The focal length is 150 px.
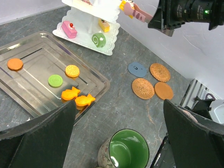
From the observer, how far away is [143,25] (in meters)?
0.767

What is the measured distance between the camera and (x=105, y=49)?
65.0cm

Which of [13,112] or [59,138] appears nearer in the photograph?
[59,138]

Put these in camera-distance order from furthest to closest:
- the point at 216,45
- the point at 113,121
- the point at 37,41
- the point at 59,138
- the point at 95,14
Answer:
the point at 216,45 > the point at 37,41 > the point at 95,14 > the point at 113,121 > the point at 59,138

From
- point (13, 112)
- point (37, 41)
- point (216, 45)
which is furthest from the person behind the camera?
point (216, 45)

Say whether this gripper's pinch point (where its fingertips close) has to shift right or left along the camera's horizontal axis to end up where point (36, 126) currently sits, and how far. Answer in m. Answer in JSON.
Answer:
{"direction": "left", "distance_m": 0.049}

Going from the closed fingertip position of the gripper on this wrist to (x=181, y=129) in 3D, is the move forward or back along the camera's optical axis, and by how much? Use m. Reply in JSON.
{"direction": "back", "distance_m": 0.048}

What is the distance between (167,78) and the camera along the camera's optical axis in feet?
2.230

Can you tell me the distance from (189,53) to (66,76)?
56.7 centimetres

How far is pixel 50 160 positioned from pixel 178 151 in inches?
3.45

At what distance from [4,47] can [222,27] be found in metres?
0.793

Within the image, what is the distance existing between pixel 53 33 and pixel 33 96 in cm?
26.3

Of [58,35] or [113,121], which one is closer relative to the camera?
[113,121]

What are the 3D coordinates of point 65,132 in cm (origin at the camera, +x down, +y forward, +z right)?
(3.8, 12.2, -3.7)

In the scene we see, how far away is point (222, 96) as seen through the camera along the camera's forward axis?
2.357 ft

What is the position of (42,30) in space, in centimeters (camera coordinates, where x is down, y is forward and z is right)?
(-21.1, 61.1, -27.5)

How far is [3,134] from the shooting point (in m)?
0.076

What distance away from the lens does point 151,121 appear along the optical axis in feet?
1.756

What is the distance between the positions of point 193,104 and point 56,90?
562 mm

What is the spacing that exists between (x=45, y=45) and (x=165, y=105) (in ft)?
1.796

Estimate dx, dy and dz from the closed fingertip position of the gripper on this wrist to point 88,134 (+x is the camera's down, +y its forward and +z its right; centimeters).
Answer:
(12.8, 29.7, -7.5)

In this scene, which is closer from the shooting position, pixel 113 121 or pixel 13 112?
pixel 13 112

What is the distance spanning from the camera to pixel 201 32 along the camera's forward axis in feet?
2.034

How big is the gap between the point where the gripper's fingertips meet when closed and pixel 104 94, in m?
0.382

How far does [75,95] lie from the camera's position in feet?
1.596

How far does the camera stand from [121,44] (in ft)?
2.360

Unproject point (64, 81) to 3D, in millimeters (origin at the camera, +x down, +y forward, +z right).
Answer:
(-10, 516, -158)
